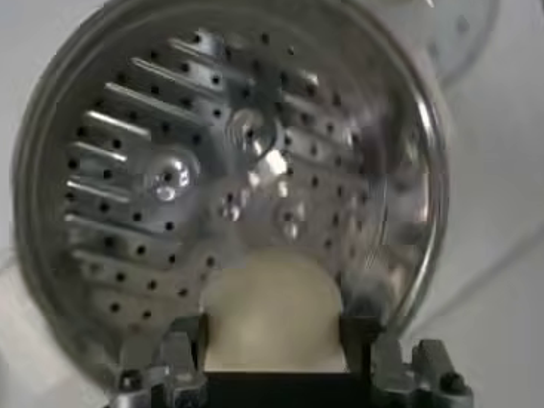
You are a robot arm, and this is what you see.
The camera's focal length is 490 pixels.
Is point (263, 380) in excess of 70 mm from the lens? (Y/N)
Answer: Y
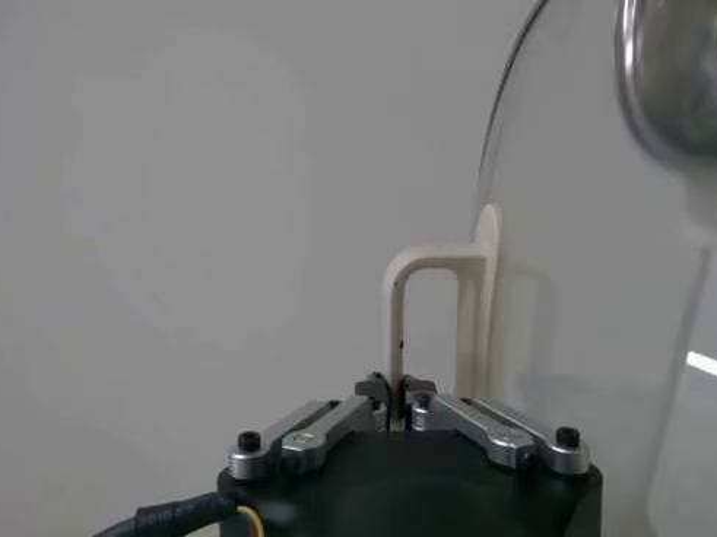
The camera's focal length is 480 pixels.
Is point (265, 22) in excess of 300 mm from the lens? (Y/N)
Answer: Y
